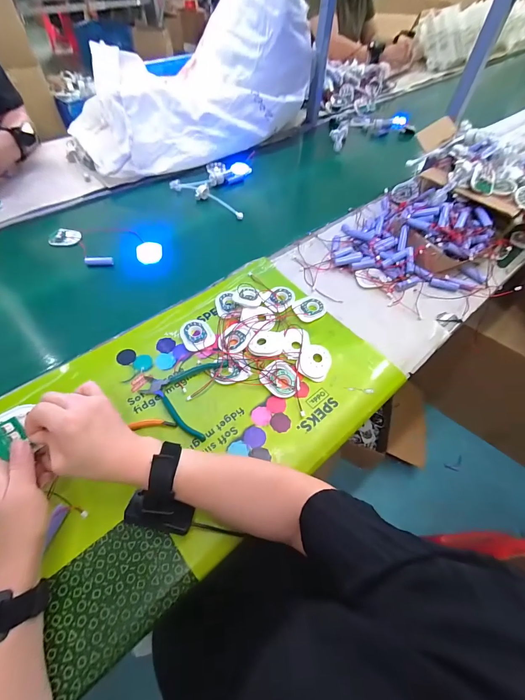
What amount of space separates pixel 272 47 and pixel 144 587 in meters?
1.15

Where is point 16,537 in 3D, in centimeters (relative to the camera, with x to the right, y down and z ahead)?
(-21.5, 16.4, 27.4)

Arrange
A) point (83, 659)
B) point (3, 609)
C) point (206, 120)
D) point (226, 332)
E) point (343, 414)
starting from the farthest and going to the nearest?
point (206, 120) → point (226, 332) → point (343, 414) → point (83, 659) → point (3, 609)

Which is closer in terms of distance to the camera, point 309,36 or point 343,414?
point 343,414

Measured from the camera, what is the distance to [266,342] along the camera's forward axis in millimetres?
493

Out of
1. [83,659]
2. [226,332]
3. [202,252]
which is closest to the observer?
[83,659]

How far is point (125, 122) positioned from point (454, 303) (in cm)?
80.0

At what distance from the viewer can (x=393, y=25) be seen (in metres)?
1.46

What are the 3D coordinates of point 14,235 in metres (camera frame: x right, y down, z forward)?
(-0.626, -0.288, 0.789)

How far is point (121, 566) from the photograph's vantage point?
0.34 meters

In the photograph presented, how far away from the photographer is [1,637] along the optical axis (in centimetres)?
25.2

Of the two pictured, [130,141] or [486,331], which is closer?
[130,141]

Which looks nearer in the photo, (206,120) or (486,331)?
(206,120)

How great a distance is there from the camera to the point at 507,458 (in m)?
1.10

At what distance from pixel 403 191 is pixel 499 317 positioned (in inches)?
22.67

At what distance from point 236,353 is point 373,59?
1.54m

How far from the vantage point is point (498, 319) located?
40.03 inches

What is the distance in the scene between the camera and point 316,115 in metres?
1.00

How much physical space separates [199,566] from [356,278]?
512 millimetres

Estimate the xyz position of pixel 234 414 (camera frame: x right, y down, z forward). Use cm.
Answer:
(-3.8, 8.9, 43.6)

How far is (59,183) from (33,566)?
0.80 m

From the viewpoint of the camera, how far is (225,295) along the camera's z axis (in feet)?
1.78

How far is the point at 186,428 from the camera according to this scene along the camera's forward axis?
418 mm
